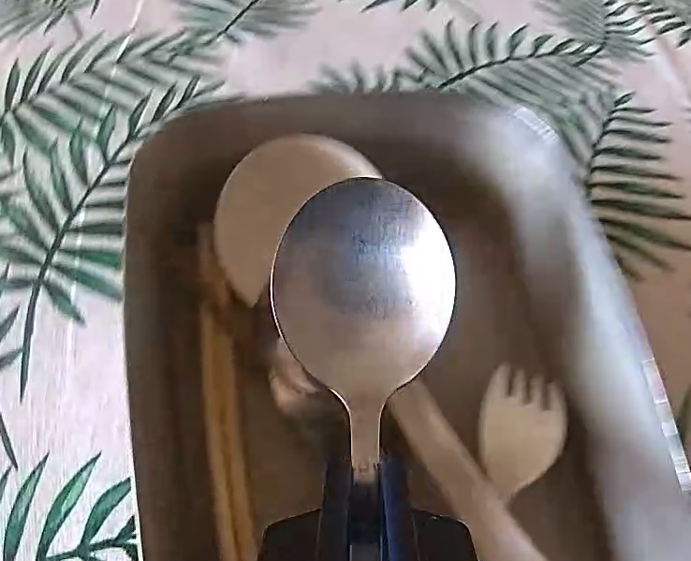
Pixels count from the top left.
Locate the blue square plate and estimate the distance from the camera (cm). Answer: can't see any blue square plate
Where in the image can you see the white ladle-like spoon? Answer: (265, 198)
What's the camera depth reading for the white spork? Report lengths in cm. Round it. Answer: 15 cm
